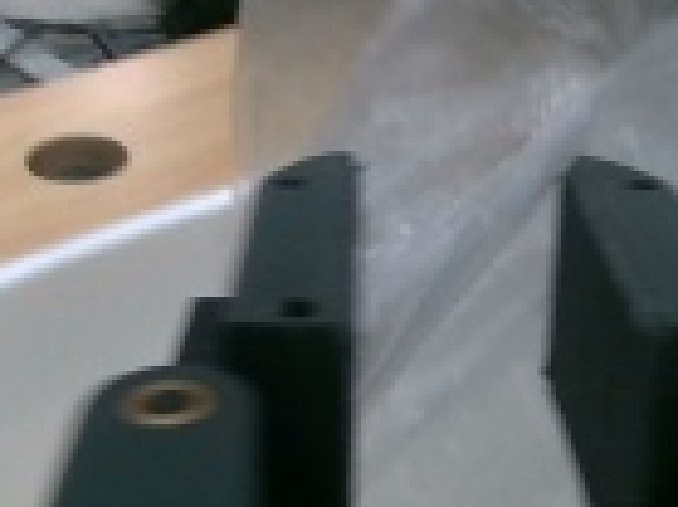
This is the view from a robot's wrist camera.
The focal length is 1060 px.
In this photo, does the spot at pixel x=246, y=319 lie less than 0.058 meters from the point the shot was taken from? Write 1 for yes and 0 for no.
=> 0
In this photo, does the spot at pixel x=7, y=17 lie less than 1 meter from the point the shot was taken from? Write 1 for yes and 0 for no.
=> 0
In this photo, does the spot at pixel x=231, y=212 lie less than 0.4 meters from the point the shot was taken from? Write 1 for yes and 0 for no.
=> 1
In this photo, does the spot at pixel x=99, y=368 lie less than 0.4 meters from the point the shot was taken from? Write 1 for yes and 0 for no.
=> 1
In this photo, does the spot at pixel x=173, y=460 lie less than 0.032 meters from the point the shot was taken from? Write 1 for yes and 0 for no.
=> 0
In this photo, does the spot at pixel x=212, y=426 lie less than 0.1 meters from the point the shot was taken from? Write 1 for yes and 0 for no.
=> 1
